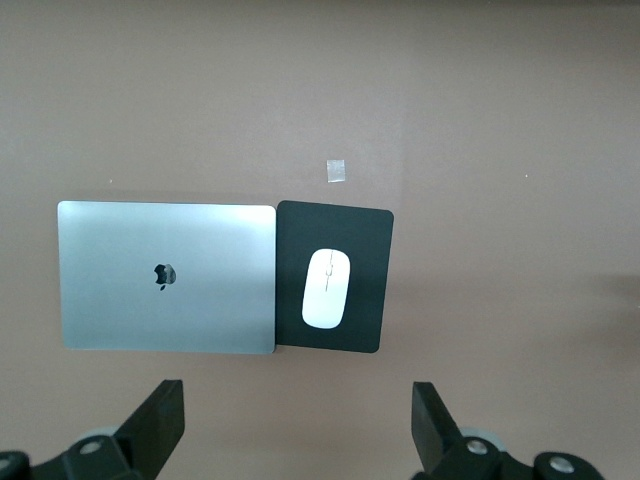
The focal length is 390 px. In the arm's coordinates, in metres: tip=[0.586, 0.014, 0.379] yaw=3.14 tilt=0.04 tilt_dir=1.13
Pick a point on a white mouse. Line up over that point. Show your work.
White mouse: at (330, 265)
Going straight down, the gripper lands at: (320, 256)
Error right in the picture ≈ 0.014 m
Error up in the picture ≈ -0.011 m
Picture right, in the arm's axes = (cos(yaw), sin(yaw)) = (cos(3.14), sin(3.14)) = (-1.000, 0.002)
Picture up, in the arm's axes = (-sin(yaw), cos(yaw)) = (-0.002, -1.000)
Move = error right × picture right + error up × picture up = 0.014 × (-1.000, 0.002) + (-0.011) × (-0.002, -1.000) = (-0.014, 0.011) m
Goal = tip + move = (0.586, 0.014) + (-0.014, 0.011) = (0.572, 0.025) m
Distance to move = √((-0.014)² + 0.011²) = 0.018 m
Lined up before moving (within 0.02 m)? 0.018 < 0.02, so yes
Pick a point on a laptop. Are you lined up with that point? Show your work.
Laptop: at (176, 277)
Going straight down, the gripper lands at: (320, 256)
Error right in the picture ≈ -0.198 m
Error up in the picture ≈ -0.023 m
Picture right, in the arm's axes = (cos(yaw), sin(yaw)) = (cos(3.14), sin(3.14)) = (-1.000, 0.002)
Picture up, in the arm's axes = (-sin(yaw), cos(yaw)) = (-0.002, -1.000)
Move = error right × picture right + error up × picture up = -0.198 × (-1.000, 0.002) + (-0.023) × (-0.002, -1.000) = (0.198, 0.023) m
Goal = tip + move = (0.586, 0.014) + (0.198, 0.023) = (0.784, 0.037) m
Distance to move = √(0.198² + 0.023²) = 0.199 m
Lined up (within 0.02 m)? 0.199 ≥ 0.02, so no
